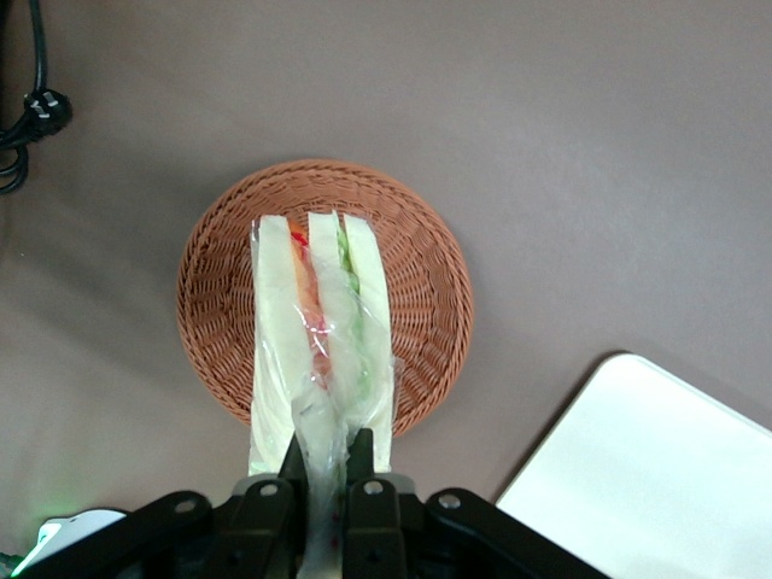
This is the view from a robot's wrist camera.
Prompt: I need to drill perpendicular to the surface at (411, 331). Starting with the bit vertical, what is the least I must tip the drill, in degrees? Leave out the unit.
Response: 8

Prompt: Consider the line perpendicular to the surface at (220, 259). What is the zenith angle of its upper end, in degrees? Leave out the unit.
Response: 61

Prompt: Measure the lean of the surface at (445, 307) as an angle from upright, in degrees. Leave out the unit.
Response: 28

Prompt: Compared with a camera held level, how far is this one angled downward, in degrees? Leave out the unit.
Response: 76

